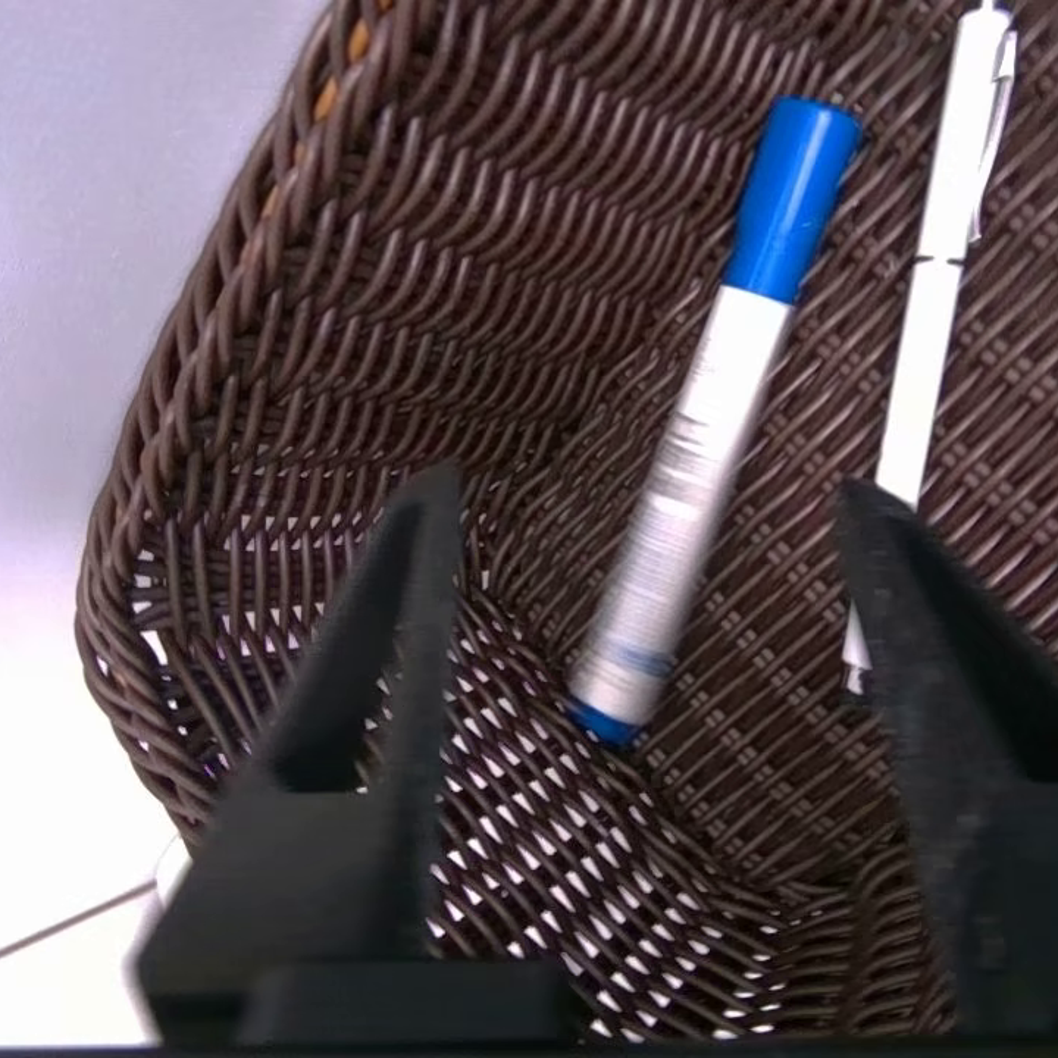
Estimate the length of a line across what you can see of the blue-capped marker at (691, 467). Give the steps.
True span ≈ 15.0 cm
Opposite edges: (596, 735), (821, 105)
Apparent span = √((821 − 596)² + (735 − 105)²) = 669 px
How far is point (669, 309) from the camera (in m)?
0.23
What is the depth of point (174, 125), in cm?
15.3
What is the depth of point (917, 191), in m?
0.20
